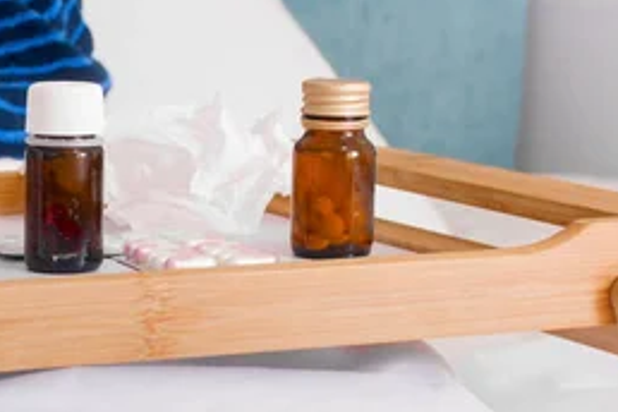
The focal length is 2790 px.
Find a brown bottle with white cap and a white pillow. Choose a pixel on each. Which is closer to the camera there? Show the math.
Brown bottle with white cap: pixel (63, 178), depth ≈ 121.5 cm
White pillow: pixel (180, 1), depth ≈ 195.2 cm
Depths: 121.5 < 195.2
Answer: brown bottle with white cap
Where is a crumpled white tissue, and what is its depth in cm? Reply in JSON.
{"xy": [195, 171], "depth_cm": 132.7}
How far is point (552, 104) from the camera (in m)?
2.34
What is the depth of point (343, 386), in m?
1.22
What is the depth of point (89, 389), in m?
1.19
